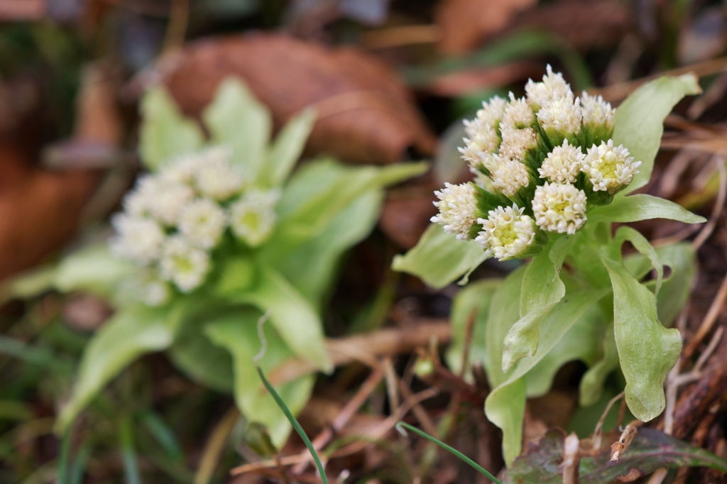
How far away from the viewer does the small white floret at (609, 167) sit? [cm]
roughly 14.6 centimeters
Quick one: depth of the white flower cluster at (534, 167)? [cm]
roughly 15.1 centimeters
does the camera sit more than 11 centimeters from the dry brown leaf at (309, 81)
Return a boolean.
true
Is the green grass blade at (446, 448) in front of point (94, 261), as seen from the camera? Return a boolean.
true
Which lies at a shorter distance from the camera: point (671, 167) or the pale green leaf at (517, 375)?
the pale green leaf at (517, 375)
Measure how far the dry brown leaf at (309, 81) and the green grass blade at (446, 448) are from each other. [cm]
roughly 12.8 centimeters
